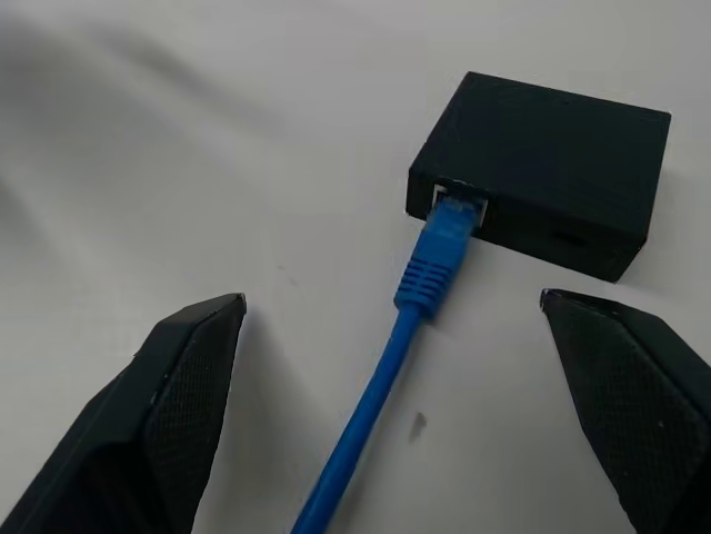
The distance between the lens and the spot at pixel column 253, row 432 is nine centimetres.
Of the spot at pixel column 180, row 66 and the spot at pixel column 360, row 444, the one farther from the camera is the spot at pixel column 180, row 66.
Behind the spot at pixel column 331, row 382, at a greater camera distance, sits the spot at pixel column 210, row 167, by four centimetres.
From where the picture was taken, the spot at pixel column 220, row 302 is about nine centimetres away.
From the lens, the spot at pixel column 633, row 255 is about ten centimetres away.
